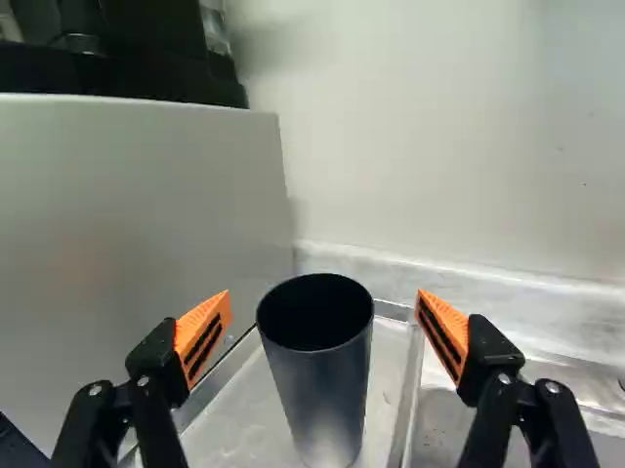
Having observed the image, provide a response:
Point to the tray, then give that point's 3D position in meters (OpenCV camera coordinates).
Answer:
(244, 418), at (-0.087, 0.199, 0.264)

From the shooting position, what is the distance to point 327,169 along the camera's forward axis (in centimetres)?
41.2

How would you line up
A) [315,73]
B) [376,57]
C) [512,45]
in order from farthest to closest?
[315,73] > [376,57] > [512,45]

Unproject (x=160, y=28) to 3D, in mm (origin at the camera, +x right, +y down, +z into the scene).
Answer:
(-152, -204, 214)

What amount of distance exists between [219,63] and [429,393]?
19.15 inches

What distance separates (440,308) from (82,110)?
0.272 metres

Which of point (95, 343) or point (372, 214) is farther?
point (372, 214)

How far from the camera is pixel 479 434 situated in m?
0.084

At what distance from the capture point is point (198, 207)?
0.245 metres

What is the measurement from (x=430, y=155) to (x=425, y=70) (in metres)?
0.107

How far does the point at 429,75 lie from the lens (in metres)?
0.303

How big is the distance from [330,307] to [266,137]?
0.245 metres

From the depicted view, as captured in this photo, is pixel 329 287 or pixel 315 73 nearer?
pixel 329 287

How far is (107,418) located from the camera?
97 millimetres

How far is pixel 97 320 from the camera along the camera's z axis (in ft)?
0.589

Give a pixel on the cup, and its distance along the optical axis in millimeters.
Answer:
(317, 389), 154 millimeters

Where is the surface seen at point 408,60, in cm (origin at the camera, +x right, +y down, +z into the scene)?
(11.6, -24.3, 30.7)

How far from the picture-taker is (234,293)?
1.028ft

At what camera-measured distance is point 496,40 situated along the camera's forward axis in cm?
26.3
